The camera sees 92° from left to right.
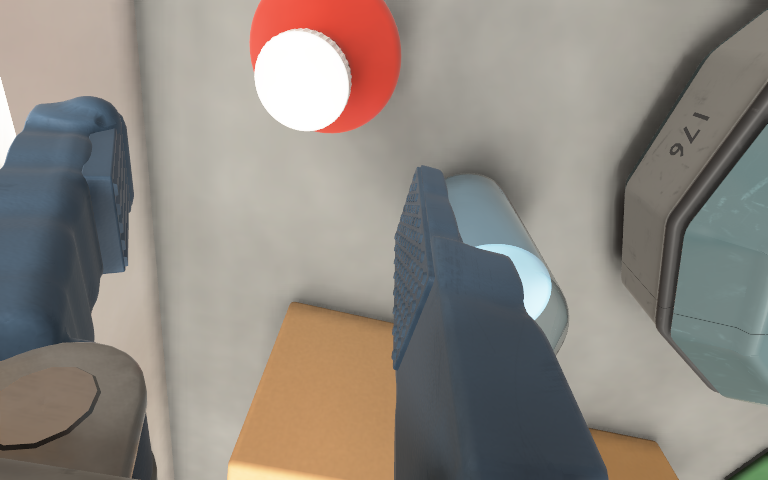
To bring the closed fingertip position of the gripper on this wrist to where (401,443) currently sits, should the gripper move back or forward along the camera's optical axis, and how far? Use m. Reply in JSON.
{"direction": "back", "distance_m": 0.068}

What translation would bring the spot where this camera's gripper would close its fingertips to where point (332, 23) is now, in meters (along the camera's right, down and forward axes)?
(-0.035, -0.100, 0.054)

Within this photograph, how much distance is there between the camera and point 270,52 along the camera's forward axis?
0.159 metres

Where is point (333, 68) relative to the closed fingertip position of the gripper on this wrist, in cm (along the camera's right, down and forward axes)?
(-2.9, -6.0, 1.9)

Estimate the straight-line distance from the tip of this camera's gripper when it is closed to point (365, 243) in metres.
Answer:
0.398

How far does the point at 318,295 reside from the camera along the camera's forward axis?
0.594 meters

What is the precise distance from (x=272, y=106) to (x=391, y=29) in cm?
10.6

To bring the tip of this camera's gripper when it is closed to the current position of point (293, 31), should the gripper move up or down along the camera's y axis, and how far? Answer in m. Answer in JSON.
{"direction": "up", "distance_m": 0.072}

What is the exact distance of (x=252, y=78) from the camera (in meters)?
0.430

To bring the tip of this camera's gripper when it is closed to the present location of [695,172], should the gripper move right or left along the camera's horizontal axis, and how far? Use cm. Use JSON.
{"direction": "right", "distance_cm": 27.4}

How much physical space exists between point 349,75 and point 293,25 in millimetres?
53

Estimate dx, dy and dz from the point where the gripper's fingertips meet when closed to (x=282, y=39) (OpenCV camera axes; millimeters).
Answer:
(-50, -69, 13)

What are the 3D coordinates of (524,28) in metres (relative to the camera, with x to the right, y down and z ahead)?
(0.148, -0.222, 0.393)

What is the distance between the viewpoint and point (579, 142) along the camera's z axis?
452 millimetres

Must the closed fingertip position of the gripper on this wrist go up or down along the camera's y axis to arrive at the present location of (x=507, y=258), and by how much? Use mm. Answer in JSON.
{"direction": "down", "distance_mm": 19}

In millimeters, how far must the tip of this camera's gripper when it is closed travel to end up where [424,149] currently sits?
338

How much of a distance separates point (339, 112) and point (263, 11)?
0.101 m

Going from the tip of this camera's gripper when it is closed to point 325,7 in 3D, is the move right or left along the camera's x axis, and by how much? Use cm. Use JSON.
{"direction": "left", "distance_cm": 3.9}

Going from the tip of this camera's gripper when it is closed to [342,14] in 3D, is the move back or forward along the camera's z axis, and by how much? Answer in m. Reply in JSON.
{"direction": "forward", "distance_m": 0.060}

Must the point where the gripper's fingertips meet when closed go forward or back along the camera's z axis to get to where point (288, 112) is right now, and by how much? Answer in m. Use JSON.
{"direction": "forward", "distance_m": 0.028}
